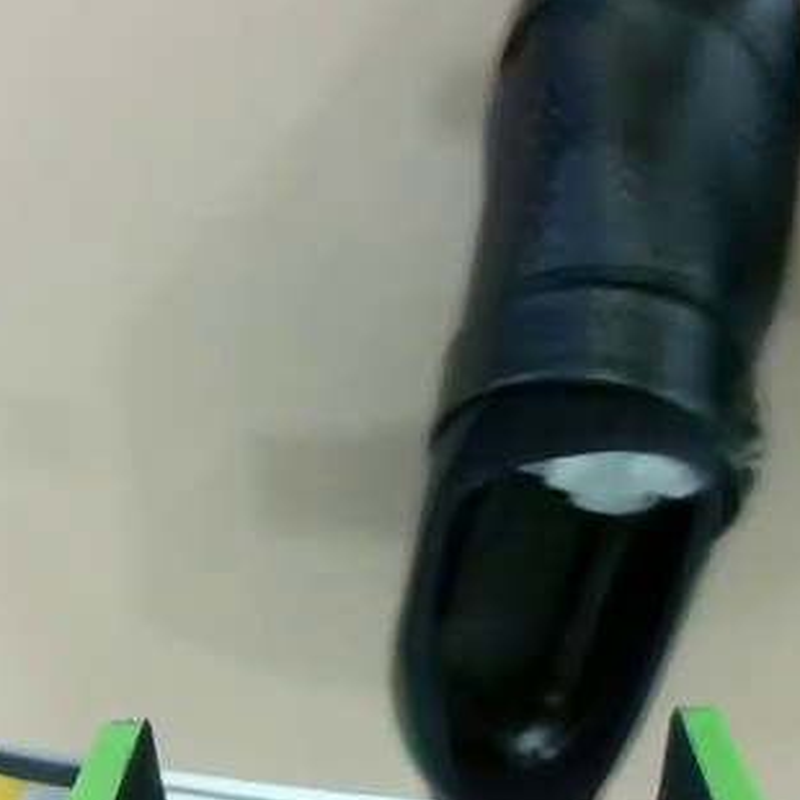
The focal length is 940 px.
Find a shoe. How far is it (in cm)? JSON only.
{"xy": [597, 437], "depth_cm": 17.8}
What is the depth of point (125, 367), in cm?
28.4
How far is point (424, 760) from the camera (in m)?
0.219
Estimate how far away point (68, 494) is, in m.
0.300
